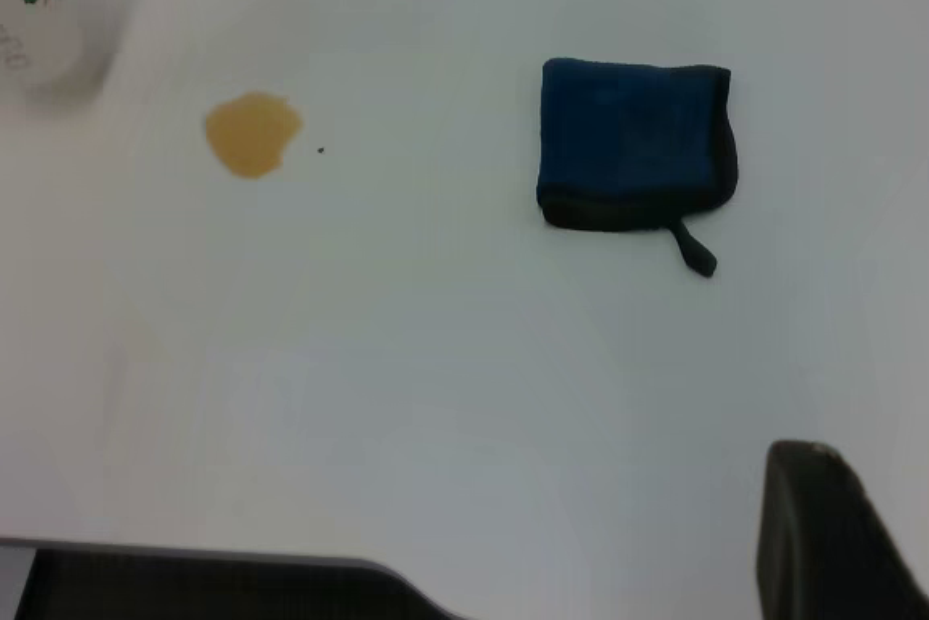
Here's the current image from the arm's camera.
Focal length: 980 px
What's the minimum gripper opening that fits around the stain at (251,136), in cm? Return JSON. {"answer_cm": 5.6}
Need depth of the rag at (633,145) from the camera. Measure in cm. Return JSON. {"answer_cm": 56.8}
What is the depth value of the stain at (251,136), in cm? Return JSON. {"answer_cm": 61.3}
